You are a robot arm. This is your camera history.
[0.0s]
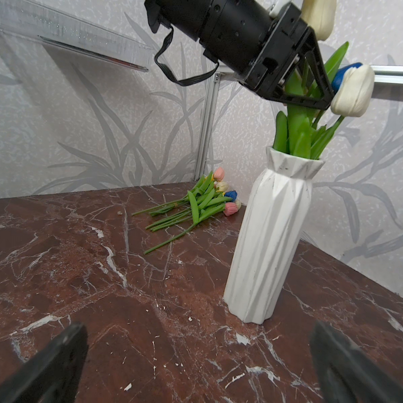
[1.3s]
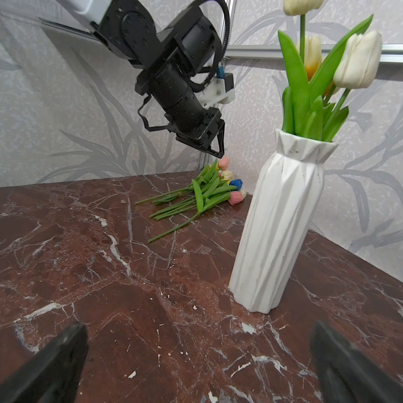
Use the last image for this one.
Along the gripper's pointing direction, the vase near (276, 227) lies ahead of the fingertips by 17.7cm.
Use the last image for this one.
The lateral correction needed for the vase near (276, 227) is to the right.
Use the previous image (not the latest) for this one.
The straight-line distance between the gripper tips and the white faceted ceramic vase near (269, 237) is 22.1cm.
